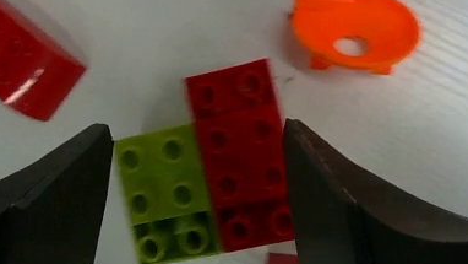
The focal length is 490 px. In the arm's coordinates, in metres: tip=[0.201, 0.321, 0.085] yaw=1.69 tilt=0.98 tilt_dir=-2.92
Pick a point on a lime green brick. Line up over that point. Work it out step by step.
Lime green brick: pixel (159, 165)
Where the gripper would land: (207, 131)
Error right in the picture ≈ -0.018 m
Error up in the picture ≈ -0.012 m
Picture right, in the arm's axes = (cos(yaw), sin(yaw)) = (cos(1.69), sin(1.69)) = (-0.119, 0.993)
Picture up, in the arm's axes = (-sin(yaw), cos(yaw)) = (-0.993, -0.119)
Move = error right · picture right + error up · picture up = -0.018 · (-0.119, 0.993) + (-0.012) · (-0.993, -0.119) = (0.014, -0.016) m
New position = tip + move = (0.201, 0.321) + (0.014, -0.016) = (0.215, 0.305) m
Length of the move = √(0.014² + (-0.016)²) = 0.021 m
Lined up before the move (within 0.02 m)? 0.021 ≥ 0.02, so no
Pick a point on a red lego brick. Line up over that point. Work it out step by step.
Red lego brick: pixel (21, 65)
Where the gripper would land: (207, 131)
Error right in the picture ≈ -0.083 m
Error up in the picture ≈ 0.028 m
Picture right, in the arm's axes = (cos(yaw), sin(yaw)) = (cos(1.69), sin(1.69)) = (-0.119, 0.993)
Picture up, in the arm's axes = (-sin(yaw), cos(yaw)) = (-0.993, -0.119)
Move = error right · picture right + error up · picture up = -0.083 · (-0.119, 0.993) + 0.028 · (-0.993, -0.119) = (-0.018, -0.086) m
New position = tip + move = (0.201, 0.321) + (-0.018, -0.086) = (0.183, 0.235) m
Length of the move = √((-0.018)² + (-0.086)²) = 0.088 m
Lined up before the move (within 0.02 m)? 0.088 ≥ 0.02, so no
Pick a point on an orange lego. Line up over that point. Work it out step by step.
Orange lego: pixel (331, 16)
Where the gripper would land: (207, 131)
Error right in the picture ≈ 0.047 m
Error up in the picture ≈ 0.045 m
Picture right, in the arm's axes = (cos(yaw), sin(yaw)) = (cos(1.69), sin(1.69)) = (-0.119, 0.993)
Picture up, in the arm's axes = (-sin(yaw), cos(yaw)) = (-0.993, -0.119)
Move = error right · picture right + error up · picture up = 0.047 · (-0.119, 0.993) + 0.045 · (-0.993, -0.119) = (-0.050, 0.041) m
New position = tip + move = (0.201, 0.321) + (-0.050, 0.041) = (0.151, 0.362) m
Length of the move = √((-0.050)² + 0.041²) = 0.065 m
Lined up before the move (within 0.02 m)? 0.065 ≥ 0.02, so no
